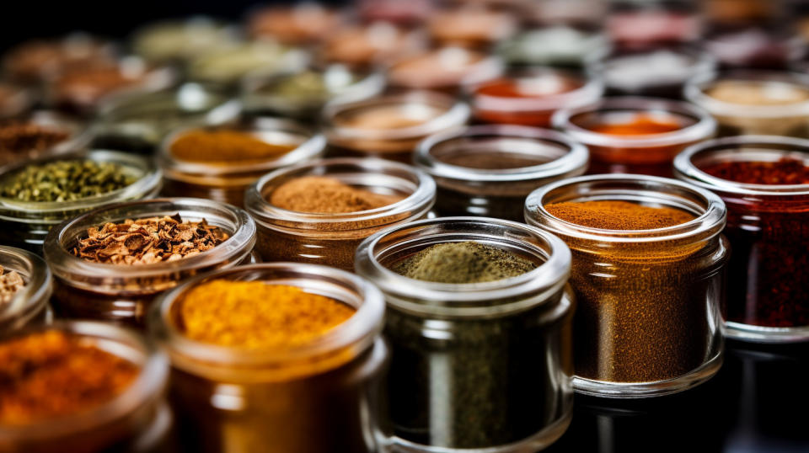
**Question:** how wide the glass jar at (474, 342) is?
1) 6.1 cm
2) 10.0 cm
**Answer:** 1

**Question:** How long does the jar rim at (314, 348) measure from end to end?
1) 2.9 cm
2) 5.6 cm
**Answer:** 2

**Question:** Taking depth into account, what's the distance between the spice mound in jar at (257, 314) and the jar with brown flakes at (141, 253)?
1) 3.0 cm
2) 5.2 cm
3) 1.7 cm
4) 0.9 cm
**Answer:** 2

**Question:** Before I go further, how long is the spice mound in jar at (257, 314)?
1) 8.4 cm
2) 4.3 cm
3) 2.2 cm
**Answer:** 2

